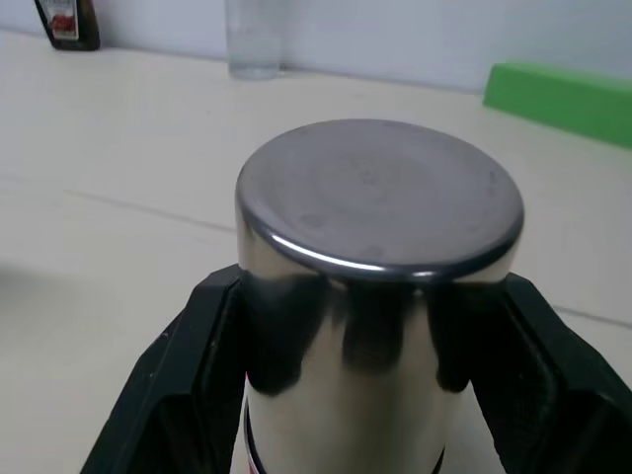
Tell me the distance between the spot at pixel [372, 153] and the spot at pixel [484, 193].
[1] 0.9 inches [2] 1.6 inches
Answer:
1
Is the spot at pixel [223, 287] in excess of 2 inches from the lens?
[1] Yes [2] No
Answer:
1
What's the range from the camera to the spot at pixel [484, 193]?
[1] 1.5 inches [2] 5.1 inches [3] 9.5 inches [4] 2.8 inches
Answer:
4
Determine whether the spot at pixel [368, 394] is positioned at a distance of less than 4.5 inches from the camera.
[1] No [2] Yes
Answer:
2
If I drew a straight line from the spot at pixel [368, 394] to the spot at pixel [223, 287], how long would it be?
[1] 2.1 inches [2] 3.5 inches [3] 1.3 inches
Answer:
3
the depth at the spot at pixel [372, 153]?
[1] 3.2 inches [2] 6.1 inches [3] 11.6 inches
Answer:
1
